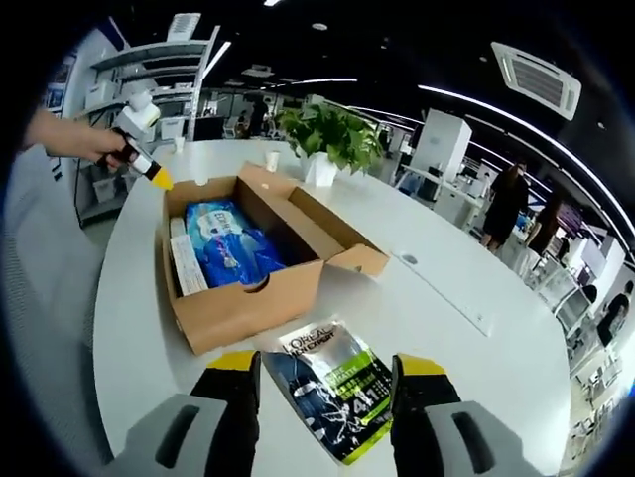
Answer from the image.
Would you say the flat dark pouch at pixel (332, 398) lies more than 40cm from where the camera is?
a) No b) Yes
a)
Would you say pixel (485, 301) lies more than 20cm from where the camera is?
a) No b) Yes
b)
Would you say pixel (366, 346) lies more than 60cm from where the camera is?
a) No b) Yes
a)
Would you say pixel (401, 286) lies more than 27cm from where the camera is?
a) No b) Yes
b)
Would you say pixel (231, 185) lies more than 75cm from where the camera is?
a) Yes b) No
b)
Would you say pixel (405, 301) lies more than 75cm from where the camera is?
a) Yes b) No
b)
